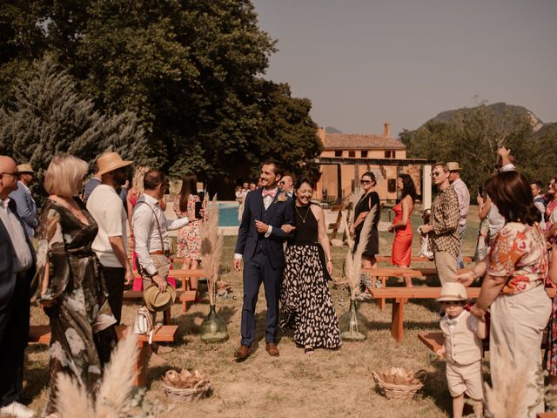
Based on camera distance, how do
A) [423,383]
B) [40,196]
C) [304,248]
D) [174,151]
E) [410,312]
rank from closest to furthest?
[423,383], [304,248], [410,312], [40,196], [174,151]

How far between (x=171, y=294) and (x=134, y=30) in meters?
22.1

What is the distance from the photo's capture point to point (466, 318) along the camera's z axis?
150 inches

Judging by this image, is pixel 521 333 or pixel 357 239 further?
pixel 357 239

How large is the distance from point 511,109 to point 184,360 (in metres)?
42.9

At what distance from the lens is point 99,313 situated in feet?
12.8

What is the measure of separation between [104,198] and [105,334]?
1112 millimetres

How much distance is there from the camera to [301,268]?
5902 millimetres

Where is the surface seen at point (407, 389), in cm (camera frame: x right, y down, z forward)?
(112, 156, 441)

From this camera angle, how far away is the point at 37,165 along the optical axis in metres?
19.5

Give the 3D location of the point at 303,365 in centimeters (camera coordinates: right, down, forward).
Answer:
(26, 165, 541)

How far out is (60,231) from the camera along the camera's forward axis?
143 inches

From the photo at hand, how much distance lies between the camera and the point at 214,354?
5.71m

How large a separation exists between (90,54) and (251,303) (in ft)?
72.7

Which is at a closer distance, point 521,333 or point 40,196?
point 521,333

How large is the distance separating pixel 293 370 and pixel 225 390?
2.70ft

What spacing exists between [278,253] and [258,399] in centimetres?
158

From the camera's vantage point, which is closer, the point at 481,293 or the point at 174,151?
the point at 481,293

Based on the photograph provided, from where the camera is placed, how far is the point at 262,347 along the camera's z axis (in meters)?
5.95

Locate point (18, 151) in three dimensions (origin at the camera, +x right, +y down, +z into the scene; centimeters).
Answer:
(-984, -216, 1934)

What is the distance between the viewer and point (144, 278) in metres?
5.30

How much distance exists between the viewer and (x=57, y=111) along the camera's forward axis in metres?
19.9

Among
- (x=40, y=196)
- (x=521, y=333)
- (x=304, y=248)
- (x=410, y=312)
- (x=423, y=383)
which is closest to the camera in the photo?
(x=521, y=333)
